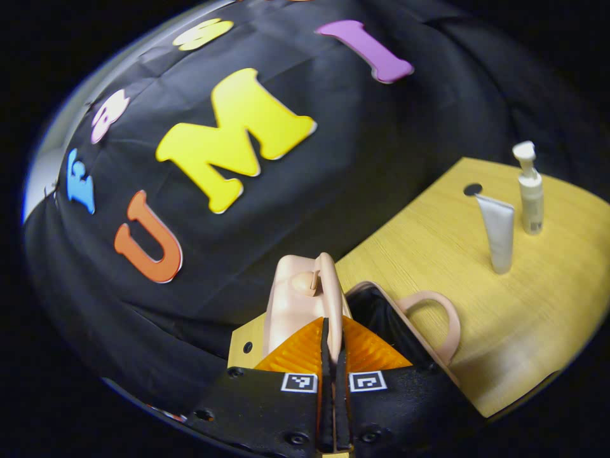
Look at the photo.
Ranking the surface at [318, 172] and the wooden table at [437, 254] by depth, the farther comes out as the surface at [318, 172].
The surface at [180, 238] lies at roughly 457 mm from the camera.
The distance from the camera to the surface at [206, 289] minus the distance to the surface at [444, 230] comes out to 182 mm.
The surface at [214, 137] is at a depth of 362 mm.
